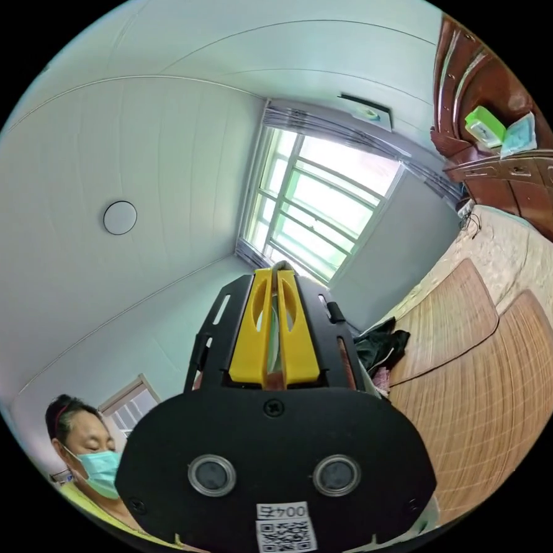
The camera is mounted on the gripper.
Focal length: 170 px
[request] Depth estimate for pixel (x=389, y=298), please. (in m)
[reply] 2.89m.
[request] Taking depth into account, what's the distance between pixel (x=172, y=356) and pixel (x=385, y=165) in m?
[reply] 5.06m.
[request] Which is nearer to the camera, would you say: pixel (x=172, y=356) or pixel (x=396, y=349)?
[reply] Pixel (x=396, y=349).
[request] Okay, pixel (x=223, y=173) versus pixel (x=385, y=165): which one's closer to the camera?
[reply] Pixel (x=385, y=165).
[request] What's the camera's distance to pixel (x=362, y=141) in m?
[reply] 2.00m.
